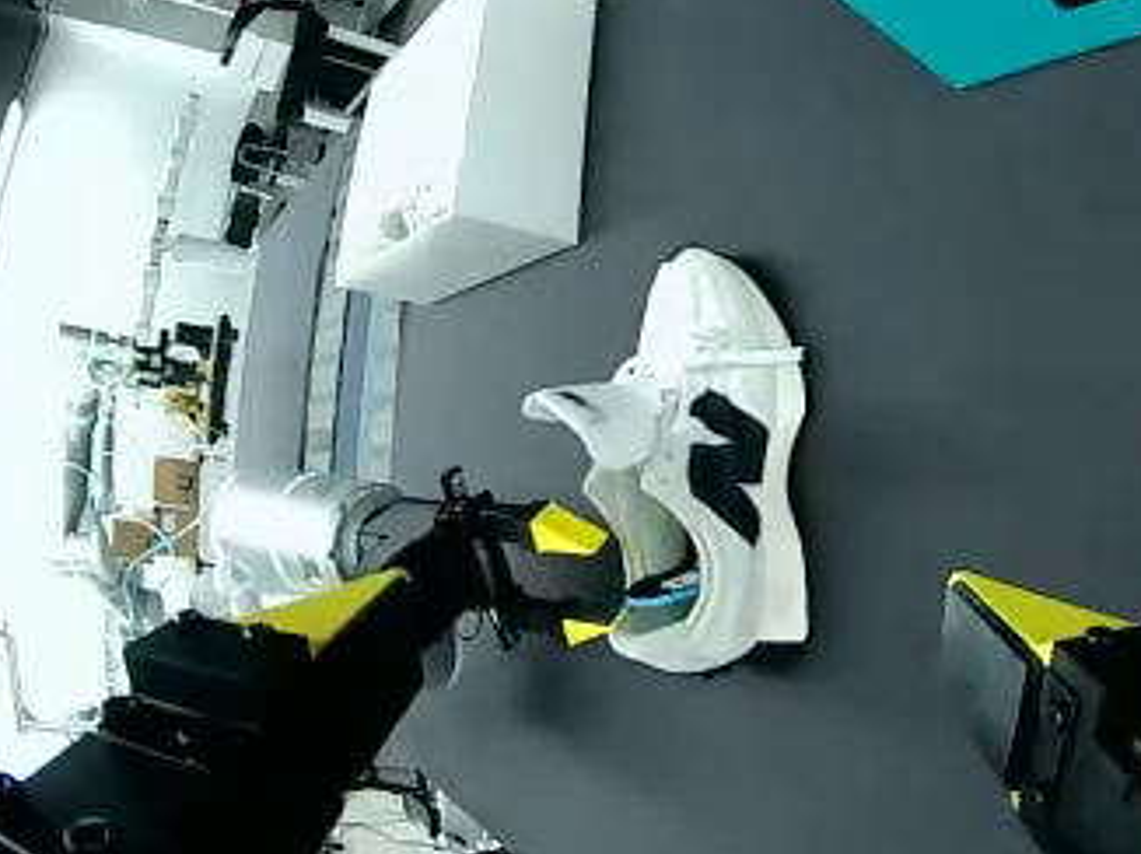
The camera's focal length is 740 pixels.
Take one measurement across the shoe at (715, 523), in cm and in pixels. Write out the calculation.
Physical span ≈ 23.0 cm
Edge pixels: (642, 326), (759, 641)
Apparent span = √((759 − 642)² + (641 − 326)²) = 336 px
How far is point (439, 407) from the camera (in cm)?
92.1
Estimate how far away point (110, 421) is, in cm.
190.3
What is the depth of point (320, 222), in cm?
167.4
